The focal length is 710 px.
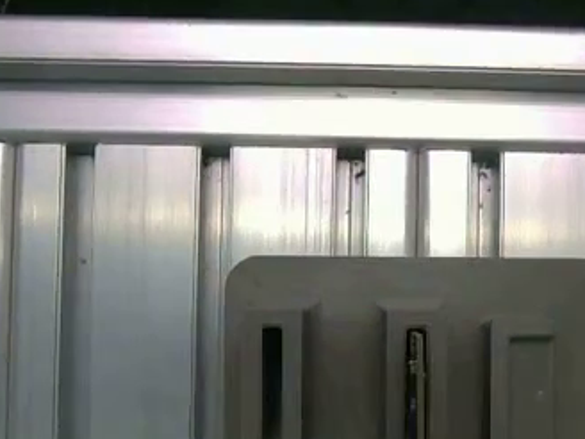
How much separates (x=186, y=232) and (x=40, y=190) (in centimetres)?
4.5

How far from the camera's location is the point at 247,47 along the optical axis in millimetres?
216

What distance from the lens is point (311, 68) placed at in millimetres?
214

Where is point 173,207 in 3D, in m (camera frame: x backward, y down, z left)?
(-0.214, -0.003, 0.034)

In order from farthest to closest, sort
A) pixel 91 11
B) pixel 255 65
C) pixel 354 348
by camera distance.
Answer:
pixel 91 11, pixel 255 65, pixel 354 348

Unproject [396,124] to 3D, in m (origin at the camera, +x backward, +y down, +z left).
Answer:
(-0.211, -0.028, -0.031)

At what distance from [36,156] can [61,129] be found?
0.43 inches

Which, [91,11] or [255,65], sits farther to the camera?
[91,11]

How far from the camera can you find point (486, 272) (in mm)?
194

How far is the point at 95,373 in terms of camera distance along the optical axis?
0.209m

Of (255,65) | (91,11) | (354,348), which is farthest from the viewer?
(91,11)

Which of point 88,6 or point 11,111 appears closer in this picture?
point 11,111

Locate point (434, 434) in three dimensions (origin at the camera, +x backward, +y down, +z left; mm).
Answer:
(-169, 53, -35)

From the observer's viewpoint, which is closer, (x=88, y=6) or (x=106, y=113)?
(x=106, y=113)

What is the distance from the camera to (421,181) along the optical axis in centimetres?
20.9

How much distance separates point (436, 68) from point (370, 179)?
1.50 inches

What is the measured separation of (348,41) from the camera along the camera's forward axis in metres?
0.214

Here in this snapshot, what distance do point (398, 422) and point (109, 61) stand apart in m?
0.133

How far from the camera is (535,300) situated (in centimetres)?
19.1

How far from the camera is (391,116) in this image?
0.211m

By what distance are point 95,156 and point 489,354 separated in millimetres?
128

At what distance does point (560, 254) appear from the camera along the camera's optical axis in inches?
7.89

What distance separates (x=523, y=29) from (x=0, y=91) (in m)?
0.156
